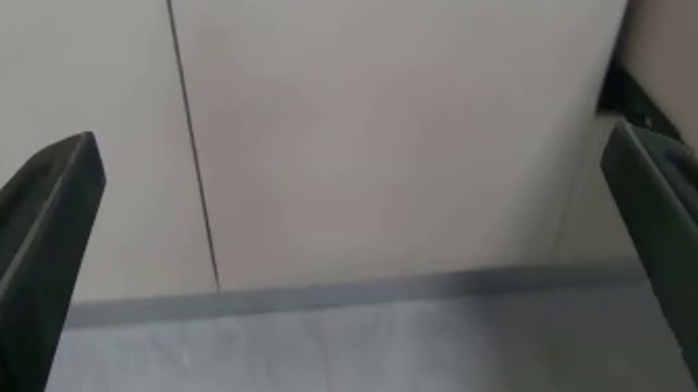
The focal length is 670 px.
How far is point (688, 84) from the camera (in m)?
0.549
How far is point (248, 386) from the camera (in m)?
0.809
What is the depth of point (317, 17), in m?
0.566
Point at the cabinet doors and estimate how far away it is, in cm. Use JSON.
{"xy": [332, 9], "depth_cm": 56.2}
